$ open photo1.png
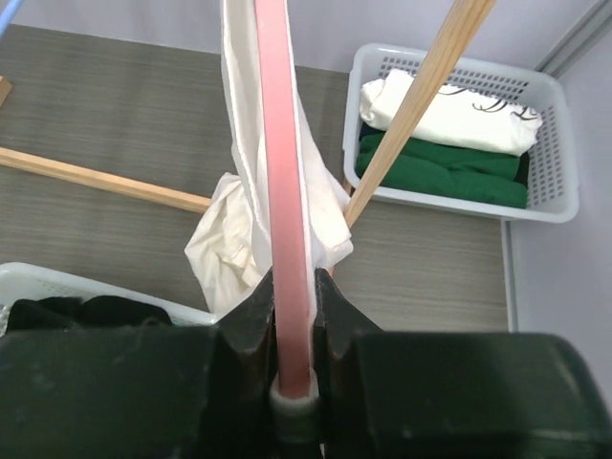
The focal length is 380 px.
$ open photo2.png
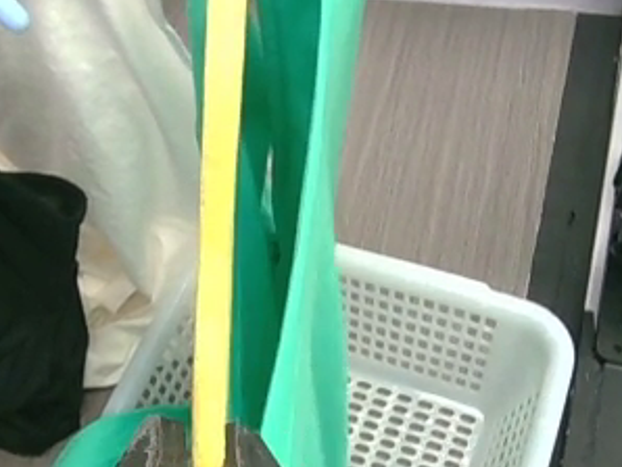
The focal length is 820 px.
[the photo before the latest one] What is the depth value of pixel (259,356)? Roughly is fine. 64 millimetres from the camera.
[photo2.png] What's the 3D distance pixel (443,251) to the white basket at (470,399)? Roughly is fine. Roughly 142 millimetres in a straight line.
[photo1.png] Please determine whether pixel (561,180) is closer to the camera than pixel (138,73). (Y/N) Y
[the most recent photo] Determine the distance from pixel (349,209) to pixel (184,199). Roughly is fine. I get 223 millimetres.
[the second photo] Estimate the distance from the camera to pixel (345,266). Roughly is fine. Roughly 564 millimetres from the viewpoint.
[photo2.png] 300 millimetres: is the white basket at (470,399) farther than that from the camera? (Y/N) Y
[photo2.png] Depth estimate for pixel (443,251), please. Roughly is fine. It's roughly 689 millimetres from the lens.
